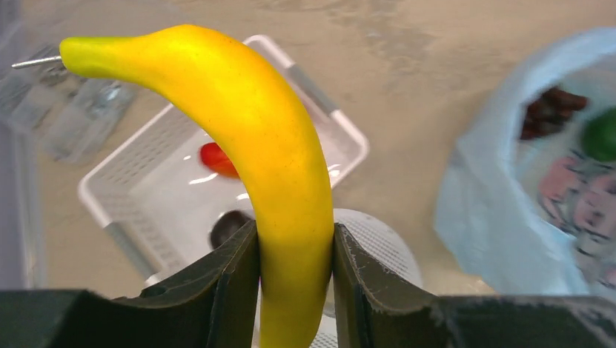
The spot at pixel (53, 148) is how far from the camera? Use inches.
About 18 in.

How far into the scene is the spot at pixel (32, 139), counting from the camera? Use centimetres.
The spot at pixel (32, 139) sits about 48 cm away.

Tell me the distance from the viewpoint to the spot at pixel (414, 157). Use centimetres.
Maybe 45 cm.

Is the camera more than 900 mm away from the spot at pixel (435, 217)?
no

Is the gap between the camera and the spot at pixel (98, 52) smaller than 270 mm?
yes

